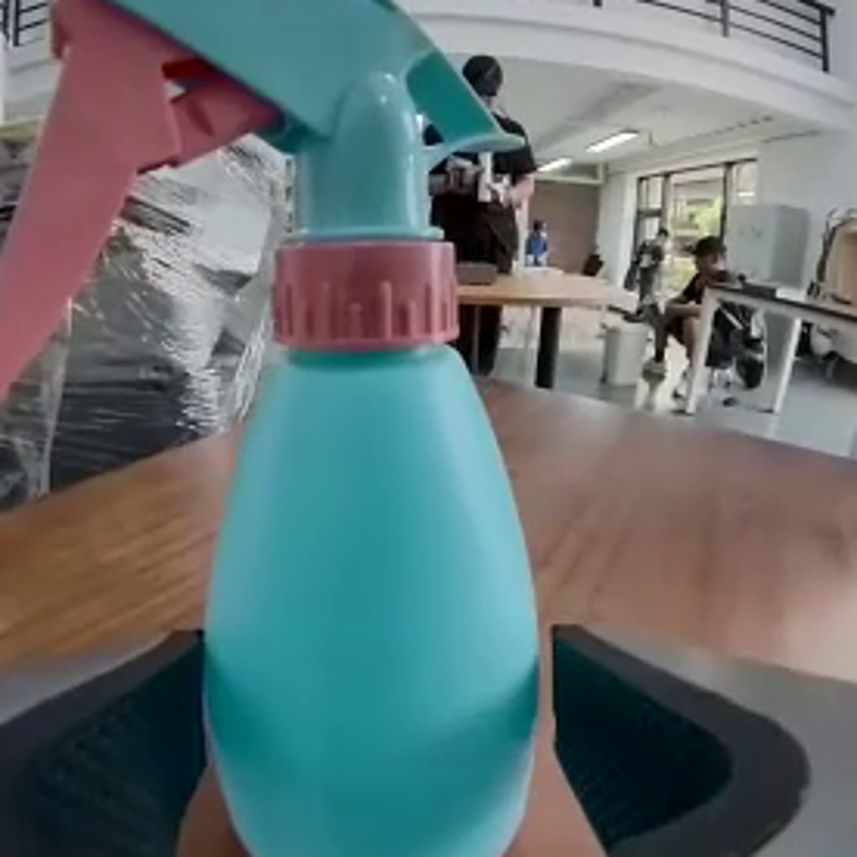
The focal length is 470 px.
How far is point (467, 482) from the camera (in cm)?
6.9
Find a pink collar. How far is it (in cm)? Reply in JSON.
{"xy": [364, 293], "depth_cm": 6.6}
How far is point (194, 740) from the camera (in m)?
0.068
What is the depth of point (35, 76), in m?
3.026
